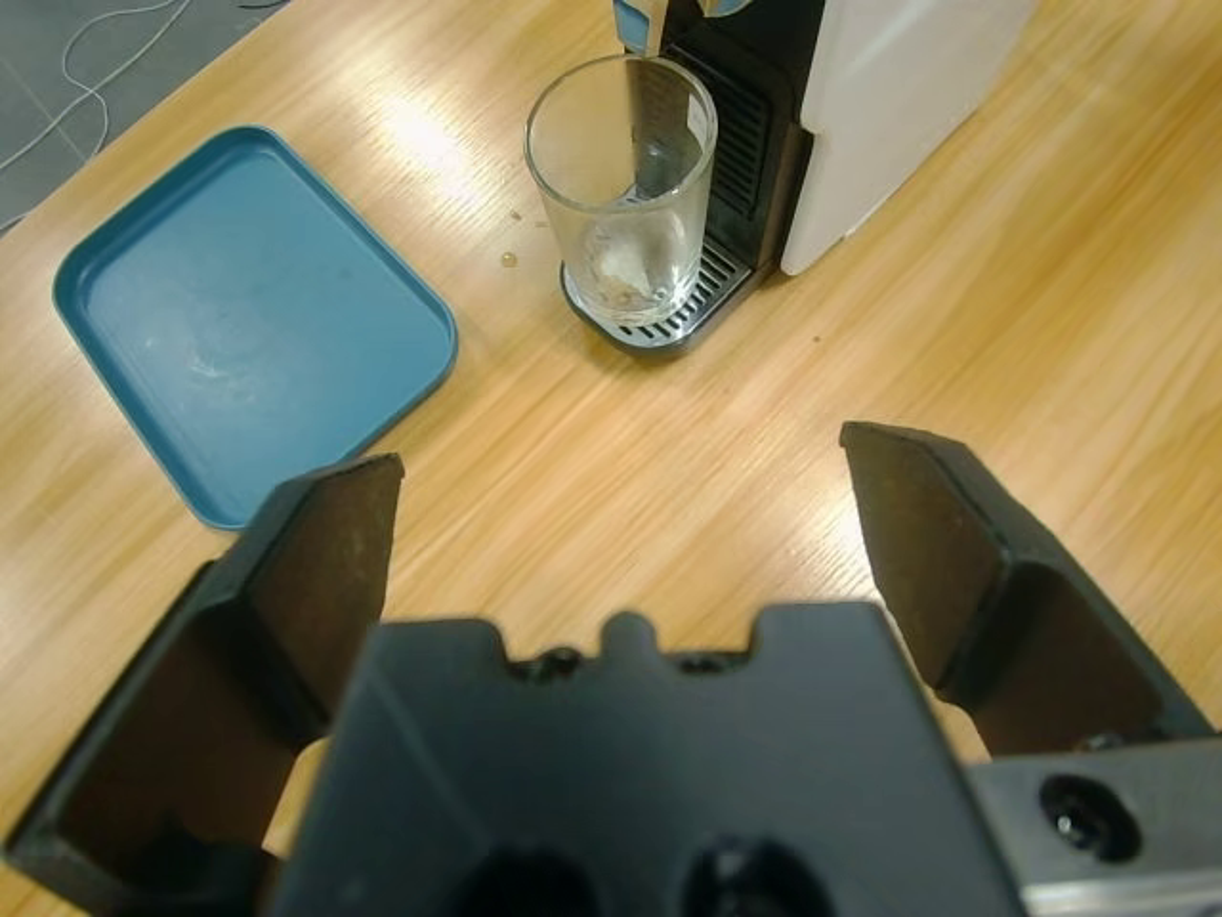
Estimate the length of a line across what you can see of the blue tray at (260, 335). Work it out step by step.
Physical span ~ 17.1 cm
Edges: (129, 417), (367, 229)
Span in the image = sqrt((367 - 129)**2 + (417 - 229)**2) = 303 px
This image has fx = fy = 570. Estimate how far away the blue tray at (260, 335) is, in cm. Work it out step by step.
Distance from the camera = focal length * physical span / span in the image = 570 * 17.1 / 303 = 32.2 cm
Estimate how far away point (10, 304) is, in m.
0.348
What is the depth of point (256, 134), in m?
0.355
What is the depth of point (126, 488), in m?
0.310
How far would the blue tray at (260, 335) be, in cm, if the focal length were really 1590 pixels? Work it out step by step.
Distance from the camera = focal length * physical span / span in the image = 1590 * 17.1 / 303 = 89.7 cm
